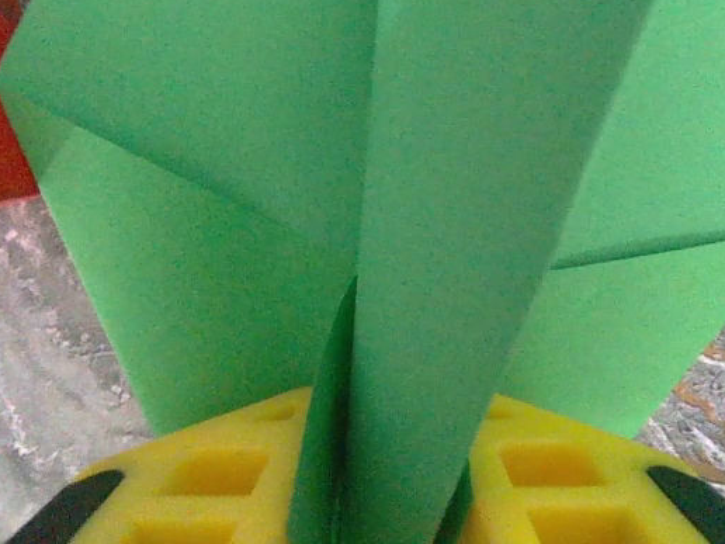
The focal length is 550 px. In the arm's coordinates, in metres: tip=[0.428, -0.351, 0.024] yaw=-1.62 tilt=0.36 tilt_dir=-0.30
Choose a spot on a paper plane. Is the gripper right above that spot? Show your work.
Paper plane: pixel (479, 151)
Going straight down, the gripper lands at: (381, 414)
Offset right in the picture ≈ 0.005 m
Offset up in the picture ≈ 0.044 m
Picture right, in the arm's axes = (cos(yaw), sin(yaw)) = (cos(-1.62), sin(-1.62)) = (-0.049, -0.999)
Picture up, in the arm's axes = (-sin(yaw), cos(yaw)) = (0.999, -0.049)
Move = offset right × picture right + offset up × picture up = 0.005 × (-0.049, -0.999) + 0.044 × (0.999, -0.049) = (0.044, -0.007) m
Goal = tip + move = (0.428, -0.351) + (0.044, -0.007) = (0.472, -0.358) m
Distance to move = √(0.044² + (-0.007)²) = 0.045 m
Lined up (within 0.02 m)? 0.045 ≥ 0.02, so no
